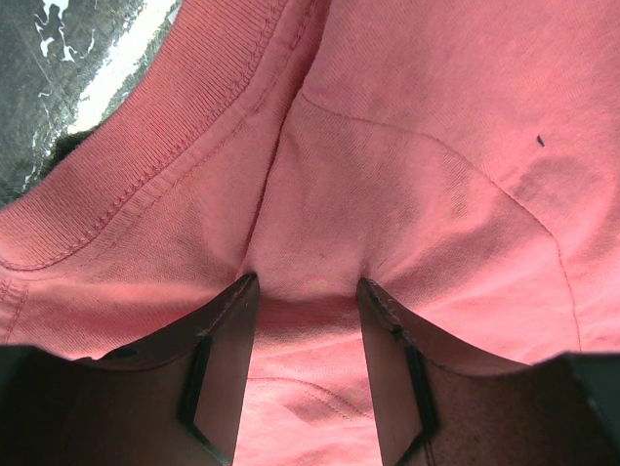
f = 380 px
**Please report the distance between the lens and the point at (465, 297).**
Estimated at 0.161 meters.

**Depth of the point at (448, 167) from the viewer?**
I'd say 0.130 meters.

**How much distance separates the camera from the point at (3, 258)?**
Somewhere near 0.129 meters.

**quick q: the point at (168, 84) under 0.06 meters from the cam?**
no

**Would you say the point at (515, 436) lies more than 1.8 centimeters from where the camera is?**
yes

